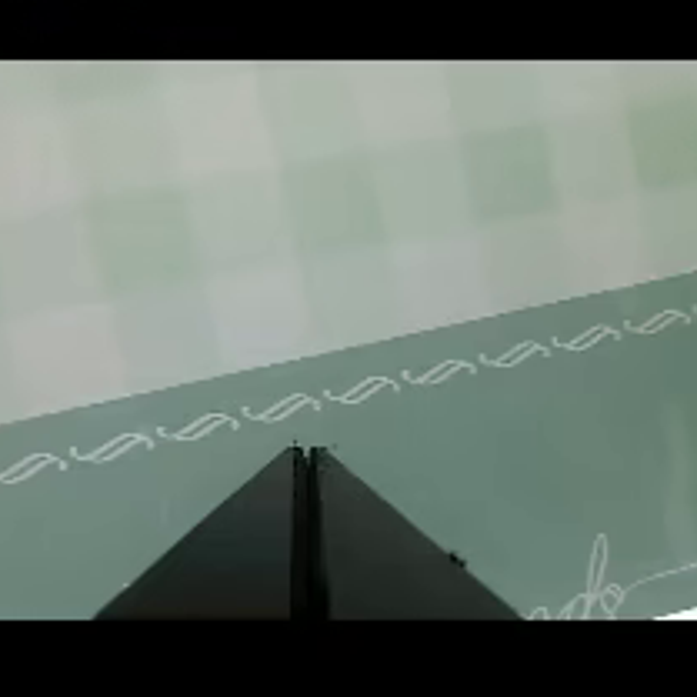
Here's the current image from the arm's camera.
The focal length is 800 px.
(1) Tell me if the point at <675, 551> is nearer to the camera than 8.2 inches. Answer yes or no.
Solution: No
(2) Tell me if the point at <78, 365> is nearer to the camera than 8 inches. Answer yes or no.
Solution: No
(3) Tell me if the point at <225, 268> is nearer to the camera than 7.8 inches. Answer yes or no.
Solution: No
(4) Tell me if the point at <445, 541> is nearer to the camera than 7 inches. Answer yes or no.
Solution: No
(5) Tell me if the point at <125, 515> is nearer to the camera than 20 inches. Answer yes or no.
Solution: Yes
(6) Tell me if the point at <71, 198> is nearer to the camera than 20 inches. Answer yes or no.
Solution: Yes
